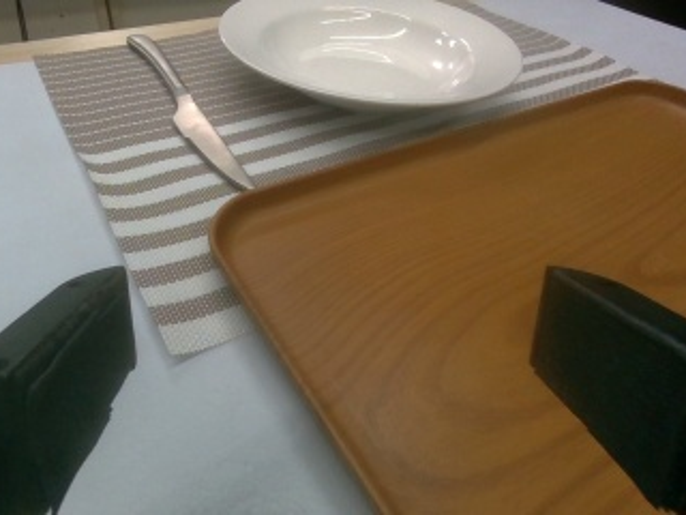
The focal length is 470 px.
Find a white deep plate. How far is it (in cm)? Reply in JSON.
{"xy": [371, 54], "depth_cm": 37.1}
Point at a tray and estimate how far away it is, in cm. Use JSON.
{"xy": [386, 254], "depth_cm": 21.6}
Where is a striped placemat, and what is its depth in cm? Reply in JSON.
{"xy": [292, 136], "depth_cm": 29.0}
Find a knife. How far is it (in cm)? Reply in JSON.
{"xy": [191, 123], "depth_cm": 28.7}
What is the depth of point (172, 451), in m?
0.152
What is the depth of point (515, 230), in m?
0.233
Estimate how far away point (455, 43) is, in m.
0.350
